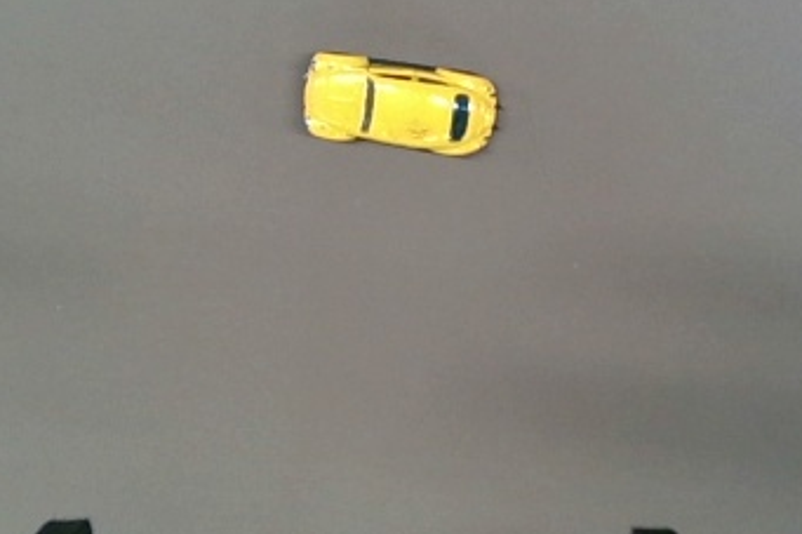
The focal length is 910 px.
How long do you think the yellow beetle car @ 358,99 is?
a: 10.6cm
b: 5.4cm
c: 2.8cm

a

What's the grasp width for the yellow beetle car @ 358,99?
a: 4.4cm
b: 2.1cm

a

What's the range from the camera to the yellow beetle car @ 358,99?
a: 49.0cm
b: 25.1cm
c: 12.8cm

a

